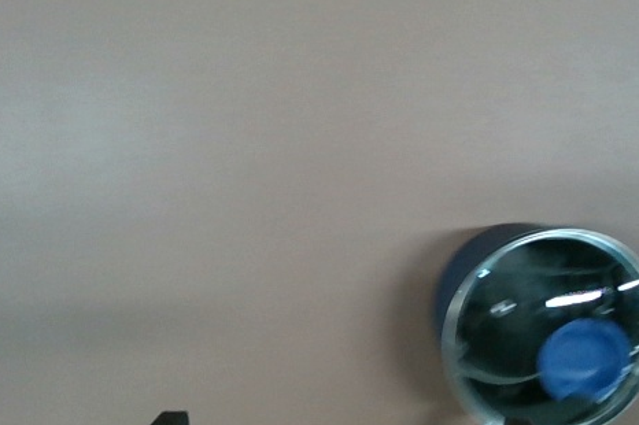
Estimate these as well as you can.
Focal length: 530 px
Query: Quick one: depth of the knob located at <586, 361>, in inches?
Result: 14.3 in.
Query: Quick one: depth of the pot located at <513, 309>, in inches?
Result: 17.3 in.
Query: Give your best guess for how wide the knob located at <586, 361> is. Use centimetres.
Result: 6.4 cm.
